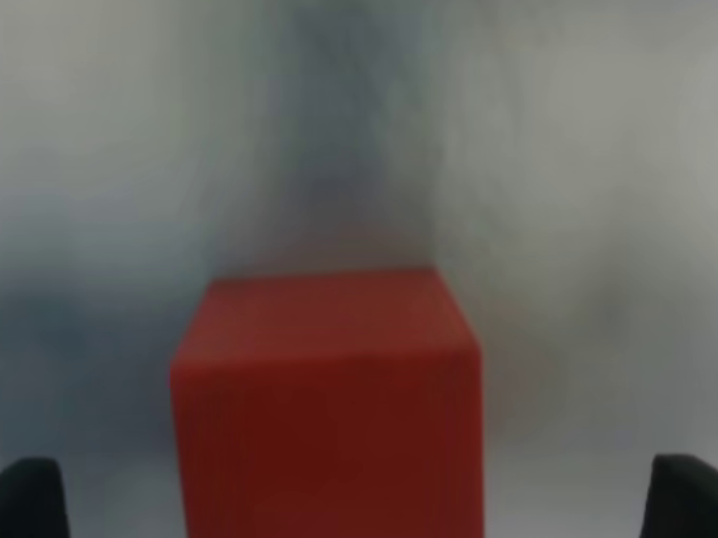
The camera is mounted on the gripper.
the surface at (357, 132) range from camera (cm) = 14.4
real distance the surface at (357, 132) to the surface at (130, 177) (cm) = 4.2
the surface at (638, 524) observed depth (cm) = 16.2
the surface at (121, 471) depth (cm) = 15.5
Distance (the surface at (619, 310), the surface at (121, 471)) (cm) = 10.1
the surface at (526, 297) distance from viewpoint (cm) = 15.1
